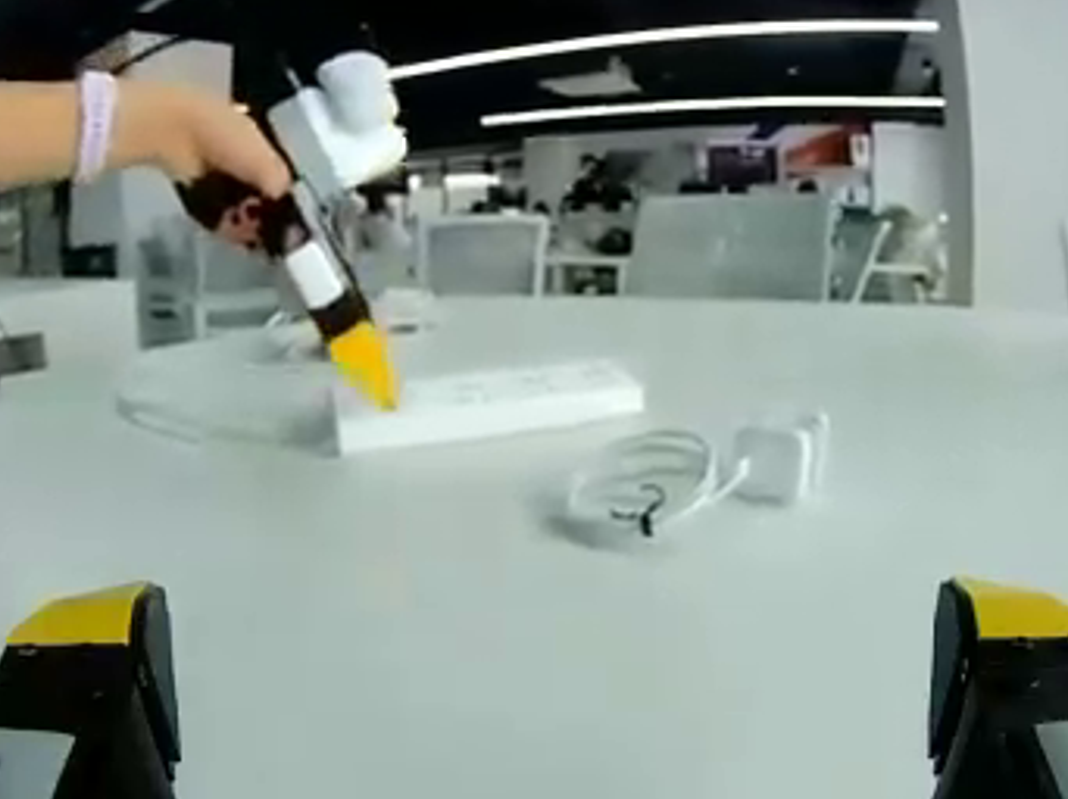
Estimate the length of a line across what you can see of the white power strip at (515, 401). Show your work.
Actual size ≈ 19.5 cm
Edge pixels: (336, 421), (640, 388)
Size in pixels = sqrt((640 - 336)^2 + (421 - 388)^2) = 306 px
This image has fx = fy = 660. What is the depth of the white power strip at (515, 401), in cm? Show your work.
Distance = focal length * actual size / size in pixels = 660 * 19.5 / 306 = 42.1 cm
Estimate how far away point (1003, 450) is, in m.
0.314
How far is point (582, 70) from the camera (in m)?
4.902
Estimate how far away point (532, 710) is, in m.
0.153
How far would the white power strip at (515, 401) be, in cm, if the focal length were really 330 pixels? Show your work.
Distance = focal length * actual size / size in pixels = 330 * 19.5 / 306 = 21.0 cm
